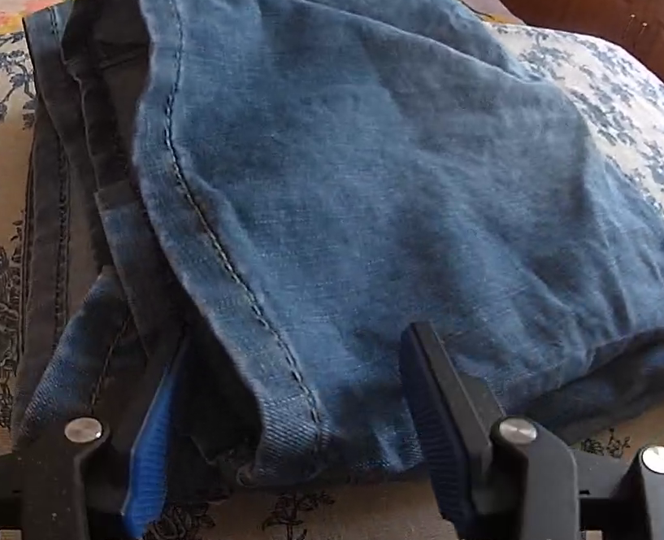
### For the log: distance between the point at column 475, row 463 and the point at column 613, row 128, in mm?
~353 mm

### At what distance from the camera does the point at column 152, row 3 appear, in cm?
Close to 15.8 cm.

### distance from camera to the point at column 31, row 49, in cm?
Around 17.6 cm.

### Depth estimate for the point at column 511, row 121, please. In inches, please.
Estimated at 8.3 in.

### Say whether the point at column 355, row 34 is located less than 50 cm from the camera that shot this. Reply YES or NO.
YES

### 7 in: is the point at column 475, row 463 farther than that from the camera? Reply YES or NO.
NO

